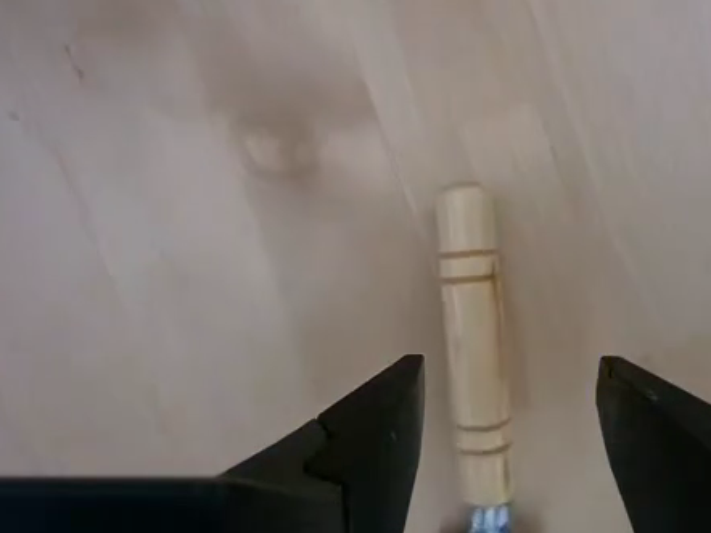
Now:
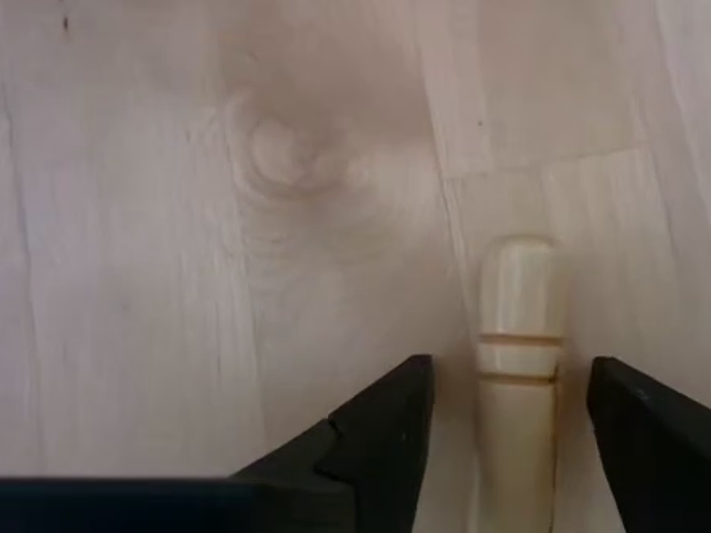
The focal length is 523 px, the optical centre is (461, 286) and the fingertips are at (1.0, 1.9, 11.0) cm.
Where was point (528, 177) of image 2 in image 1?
[450, 137]
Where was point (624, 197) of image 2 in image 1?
[522, 144]
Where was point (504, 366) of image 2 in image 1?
[457, 272]
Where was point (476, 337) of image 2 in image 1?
[436, 256]
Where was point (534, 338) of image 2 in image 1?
[476, 251]
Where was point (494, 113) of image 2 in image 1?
[417, 94]
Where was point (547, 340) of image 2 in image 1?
[486, 251]
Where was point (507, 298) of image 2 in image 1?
[455, 229]
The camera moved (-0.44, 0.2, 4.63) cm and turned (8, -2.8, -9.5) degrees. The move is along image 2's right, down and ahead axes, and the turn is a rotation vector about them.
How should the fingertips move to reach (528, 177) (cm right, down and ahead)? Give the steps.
Match in image 1: (450, 137)
Lens distortion: small
Corrected for the turn = (450, 137) rotated by (-8, 2.8, 9.5) degrees = (494, 215)
Shift in y = 215 - 177 = 38 px
Pixels from centre = 215 - 286 = -71 px
Depth = (focal length * move down - pixels from centre * move ahead) / shift = (523 * 0.2 - (-71) * 4.63) / 38 = (104.6 - (-328.73)) / 38 = 433.33 / 38 = 11.4 cm
Right of the camera = (x - centre x) * depth / focal length = (528 - 461) * 11.4 / 523 = 1.5 cm
Down from the camera = (y - centre y) * depth / focal length = (177 - 286) * 11.4 / 523 = -2.4 cm
From the fingertips = (right, down, depth) - fingertips = (1.5, -2.4, 11.4) - (1.0, 1.9, 11.0) = (0.5, -4.3, 0.4) cm
Is that point where the fingertips would close? no
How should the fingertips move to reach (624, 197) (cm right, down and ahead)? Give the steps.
Match in image 1: (522, 144)
Lens distortion: small
Corrected for the turn = (522, 144) rotated by (-8, 2.8, 9.5) degrees = (562, 233)
Shift in x = 562 - 624 = -62 px
Pixels from centre = 562 - 461 = 101 px
Depth = (focal length * move right - pixels from centre * move ahead) / shift = (523 * (-0.44) - 101 * 4.63) / (-62) = (-230.12 - 467.63) / (-62) = -697.75 / (-62) = 11.3 cm
Right of the camera = (x - centre x) * depth / focal length = (624 - 461) * 11.3 / 523 = 3.5 cm
Down from the camera = (y - centre y) * depth / focal length = (197 - 286) * 11.3 / 523 = -1.9 cm
From the fingertips = (right, down, depth) - fingertips = (3.5, -1.9, 11.3) - (1.0, 1.9, 11.0) = (2.5, -3.8, 0.3) cm
Is that point where the fingertips would close? no
